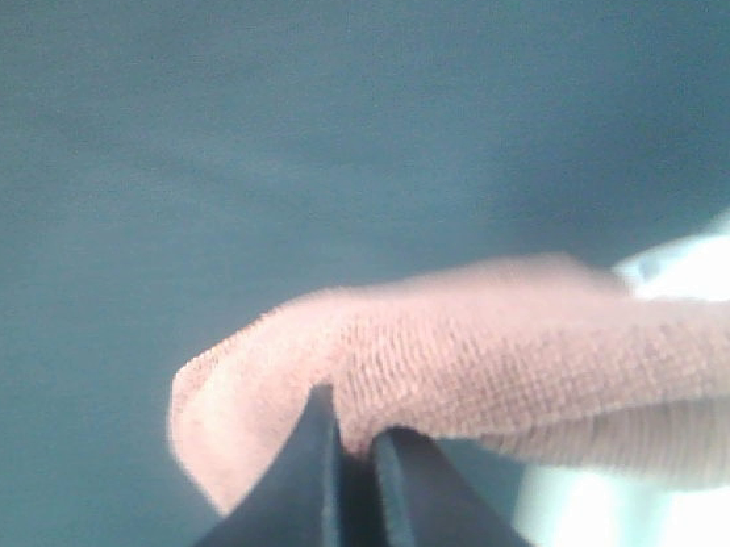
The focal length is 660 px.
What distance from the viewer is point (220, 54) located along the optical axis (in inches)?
19.46

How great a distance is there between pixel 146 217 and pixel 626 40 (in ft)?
1.17

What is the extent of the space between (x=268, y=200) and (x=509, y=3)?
21.7 centimetres

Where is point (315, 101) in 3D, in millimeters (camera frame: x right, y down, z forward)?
(-37, -126, 482)

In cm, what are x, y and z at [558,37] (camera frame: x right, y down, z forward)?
(13.1, -16.0, 44.9)

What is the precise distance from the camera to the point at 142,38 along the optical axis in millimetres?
502

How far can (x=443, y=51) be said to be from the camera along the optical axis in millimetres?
464

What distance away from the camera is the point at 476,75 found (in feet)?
1.51

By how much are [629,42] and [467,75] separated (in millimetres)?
107

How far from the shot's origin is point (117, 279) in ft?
1.56

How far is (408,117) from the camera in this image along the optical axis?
47.0 cm

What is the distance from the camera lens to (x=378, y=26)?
477 mm

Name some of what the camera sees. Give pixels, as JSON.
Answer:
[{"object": "white basket", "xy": [720, 266]}, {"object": "towel", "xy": [483, 366]}]

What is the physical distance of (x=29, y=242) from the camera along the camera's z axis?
48.5cm

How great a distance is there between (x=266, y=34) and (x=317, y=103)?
67 millimetres
